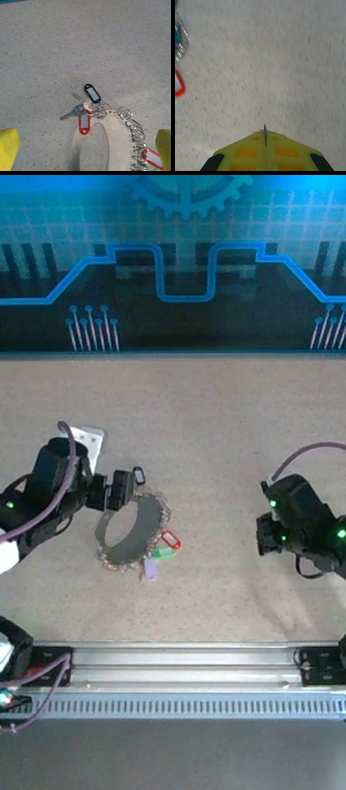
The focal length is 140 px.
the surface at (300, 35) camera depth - 212 millimetres
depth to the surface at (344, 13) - 206 millimetres
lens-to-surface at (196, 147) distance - 210 millimetres
